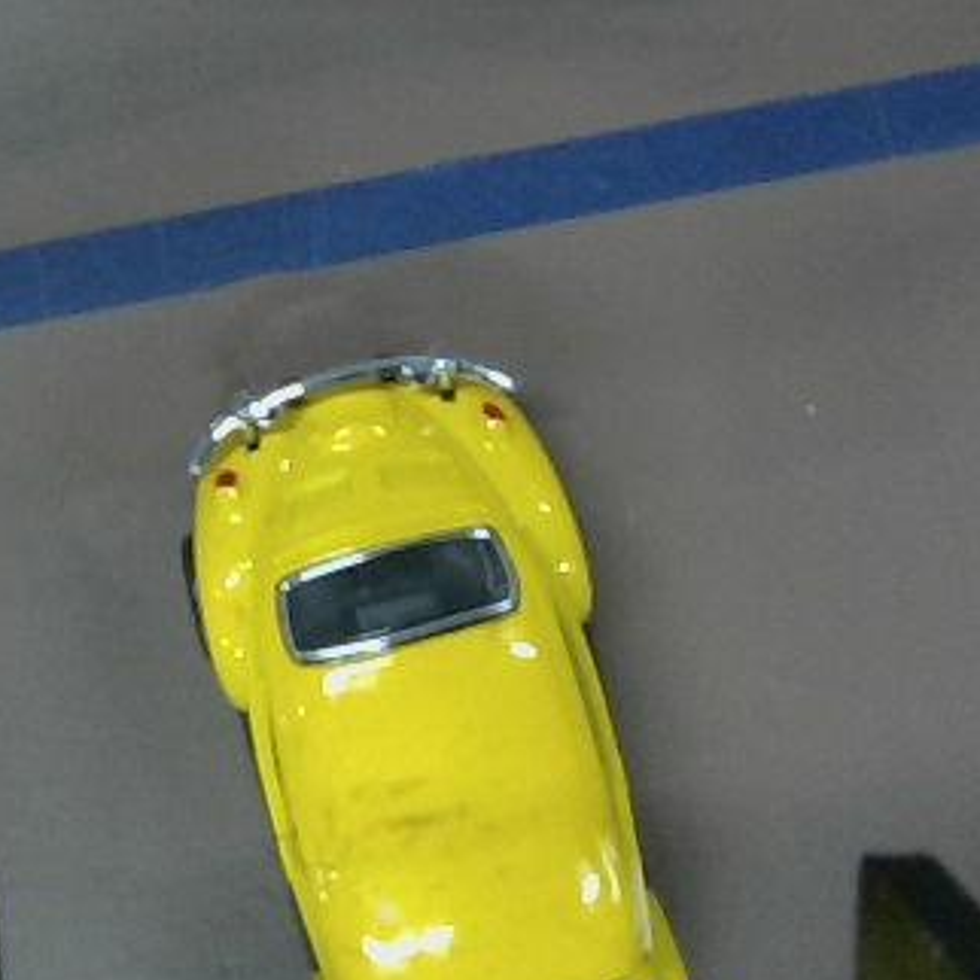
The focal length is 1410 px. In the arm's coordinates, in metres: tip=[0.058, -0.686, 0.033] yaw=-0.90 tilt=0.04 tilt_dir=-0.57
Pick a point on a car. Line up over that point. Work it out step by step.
Car: pixel (385, 549)
Where the gripper would land: (418, 892)
Error right in the picture: about -0.003 m
Error up in the picture: about 0.039 m
Picture right, in the arm's axes = (cos(yaw), sin(yaw)) = (cos(-0.90), sin(-0.90)) = (0.622, -0.783)
Picture up, in the arm's axes = (-sin(yaw), cos(yaw)) = (0.783, 0.622)
Move = error right * picture right + error up * picture up = -0.003 * (0.622, -0.783) + 0.039 * (0.783, 0.622) = (0.029, 0.027) m
Target = tip + move = (0.058, -0.686) + (0.029, 0.027) = (0.087, -0.659) m
Length of the move = sqrt(0.029^2 + 0.027^2) = 0.040 m
Already lined up (within 0.02 m)? 0.040 >= 0.02, so no
